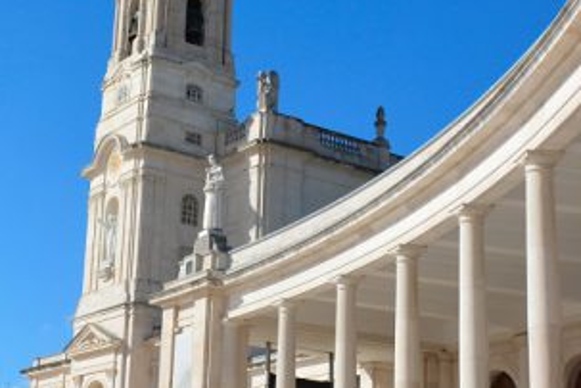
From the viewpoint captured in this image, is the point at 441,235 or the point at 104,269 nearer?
the point at 441,235

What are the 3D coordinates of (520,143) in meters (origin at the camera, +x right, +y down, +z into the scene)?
(4.04, -0.90, 21.97)

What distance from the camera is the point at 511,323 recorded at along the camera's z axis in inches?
1439

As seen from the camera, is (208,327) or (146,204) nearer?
(208,327)

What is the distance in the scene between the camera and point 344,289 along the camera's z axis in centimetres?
2995

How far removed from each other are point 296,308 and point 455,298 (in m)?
4.43

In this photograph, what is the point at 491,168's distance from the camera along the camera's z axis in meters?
23.2

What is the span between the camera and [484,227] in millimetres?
26578

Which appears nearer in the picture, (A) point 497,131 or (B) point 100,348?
(A) point 497,131

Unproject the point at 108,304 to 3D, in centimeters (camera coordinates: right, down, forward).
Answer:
(-813, 492, 5458)

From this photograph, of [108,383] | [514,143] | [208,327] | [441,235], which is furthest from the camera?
[108,383]

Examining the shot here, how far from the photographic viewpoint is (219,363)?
35.1m

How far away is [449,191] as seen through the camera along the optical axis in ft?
82.1

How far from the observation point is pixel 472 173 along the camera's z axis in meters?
24.0

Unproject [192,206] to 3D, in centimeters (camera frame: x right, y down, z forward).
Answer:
(-445, 57, 5572)

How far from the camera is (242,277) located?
3421 cm

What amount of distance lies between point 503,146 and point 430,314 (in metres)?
14.2

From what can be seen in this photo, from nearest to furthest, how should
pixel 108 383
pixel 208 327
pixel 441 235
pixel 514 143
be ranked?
pixel 514 143, pixel 441 235, pixel 208 327, pixel 108 383

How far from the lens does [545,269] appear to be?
2031cm

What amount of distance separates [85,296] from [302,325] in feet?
73.8

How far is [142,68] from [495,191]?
35109mm

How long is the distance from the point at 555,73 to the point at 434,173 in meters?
5.22

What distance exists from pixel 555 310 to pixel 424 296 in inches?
541
